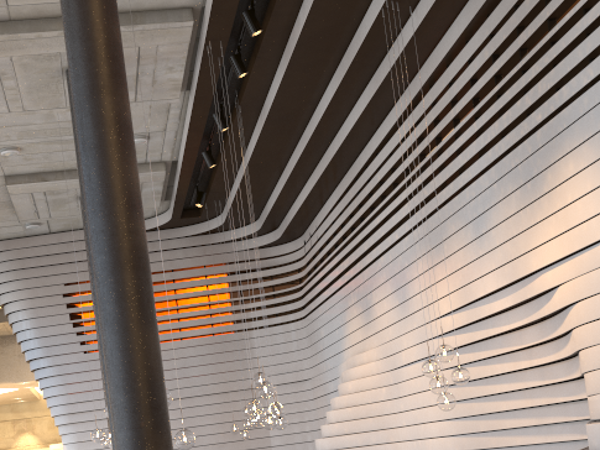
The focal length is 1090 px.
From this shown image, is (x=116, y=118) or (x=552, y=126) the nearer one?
(x=116, y=118)

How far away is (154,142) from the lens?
50.6 ft

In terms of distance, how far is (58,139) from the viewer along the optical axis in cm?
1466

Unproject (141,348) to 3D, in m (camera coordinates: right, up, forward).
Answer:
(-1.02, -0.78, 6.96)

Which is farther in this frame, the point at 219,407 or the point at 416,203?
the point at 219,407

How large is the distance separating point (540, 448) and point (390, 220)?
12.1 ft

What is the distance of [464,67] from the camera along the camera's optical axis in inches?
423

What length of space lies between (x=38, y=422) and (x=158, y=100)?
2832 centimetres

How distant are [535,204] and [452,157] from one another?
7.00 ft

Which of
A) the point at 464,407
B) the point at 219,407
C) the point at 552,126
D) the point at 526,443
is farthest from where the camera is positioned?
the point at 219,407

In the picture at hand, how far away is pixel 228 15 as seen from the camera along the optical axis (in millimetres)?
11089

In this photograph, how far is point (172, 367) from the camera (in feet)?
64.1

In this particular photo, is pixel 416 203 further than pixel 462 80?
Yes

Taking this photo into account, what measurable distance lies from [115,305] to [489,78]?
449 cm

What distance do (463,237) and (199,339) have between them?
9.67m

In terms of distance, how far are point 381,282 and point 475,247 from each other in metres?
3.46

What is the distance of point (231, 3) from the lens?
10818mm

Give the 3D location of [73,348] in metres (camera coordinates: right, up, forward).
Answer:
(-4.12, -2.21, 19.64)

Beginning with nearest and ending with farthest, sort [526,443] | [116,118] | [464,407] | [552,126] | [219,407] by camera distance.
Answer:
[116,118] → [552,126] → [526,443] → [464,407] → [219,407]

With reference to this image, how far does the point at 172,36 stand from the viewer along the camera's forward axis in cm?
1153

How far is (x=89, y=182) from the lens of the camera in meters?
7.21

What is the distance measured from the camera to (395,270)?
43.1ft

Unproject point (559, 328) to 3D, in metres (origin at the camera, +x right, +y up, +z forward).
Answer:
(2.13, -0.85, 9.06)
